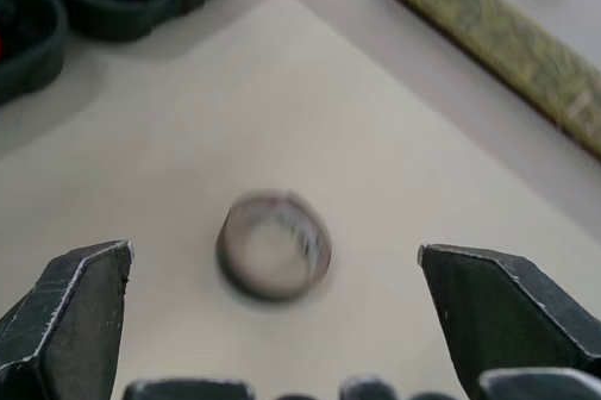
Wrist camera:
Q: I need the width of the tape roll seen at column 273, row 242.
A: 5.3 centimetres
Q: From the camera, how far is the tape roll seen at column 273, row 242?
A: 22.8 centimetres
